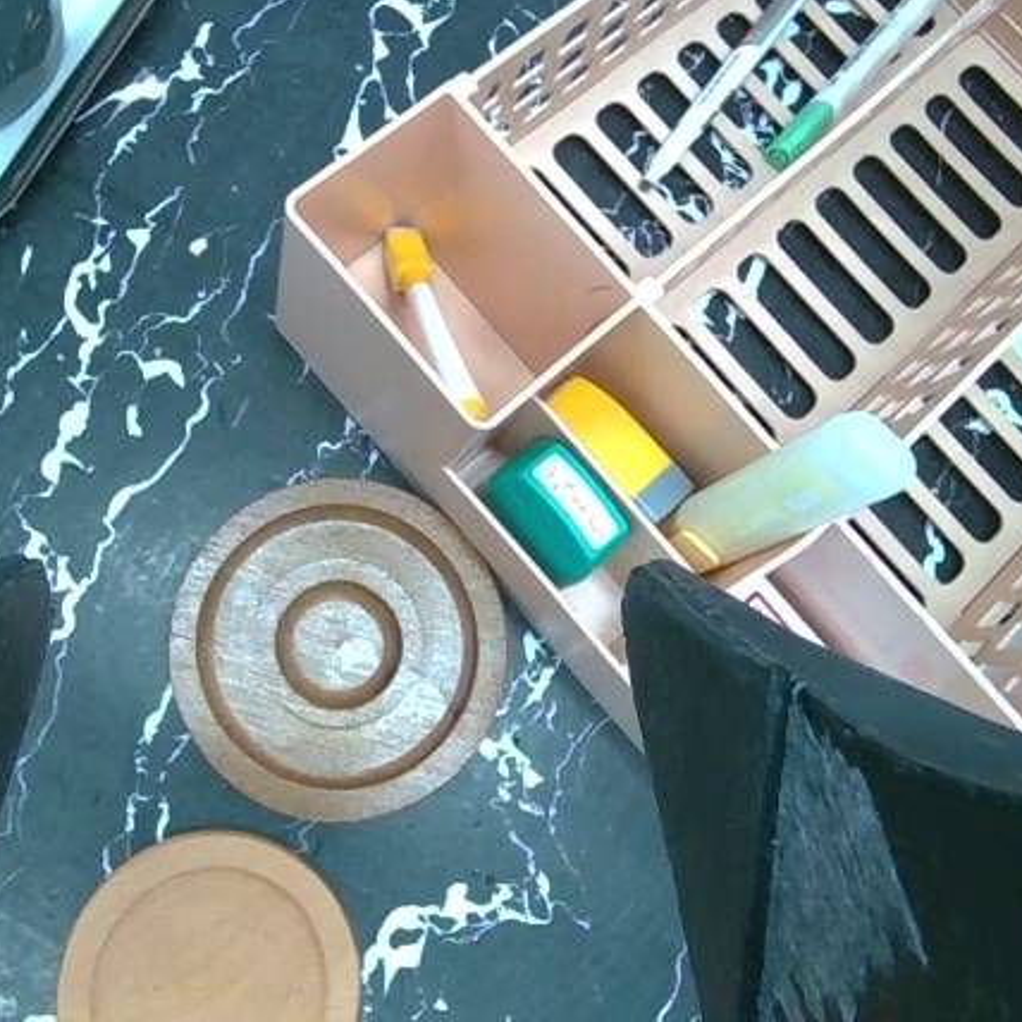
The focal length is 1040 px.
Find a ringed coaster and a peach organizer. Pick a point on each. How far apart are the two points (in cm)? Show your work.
Ringed coaster: pixel (340, 645), depth ≈ 33.8 cm
Peach organizer: pixel (803, 235), depth ≈ 40.4 cm
Offset in the image plane ≈ 23.2 cm
Depth offset = 40.4 − 33.8 = 6.6 cm
Distance = √(offset in the image plane² + depth offset²) = √(23.2² + 6.6²) = 24.1 cm
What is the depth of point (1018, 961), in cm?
6.1
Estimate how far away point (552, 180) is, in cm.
39.0
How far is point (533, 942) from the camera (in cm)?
33.0
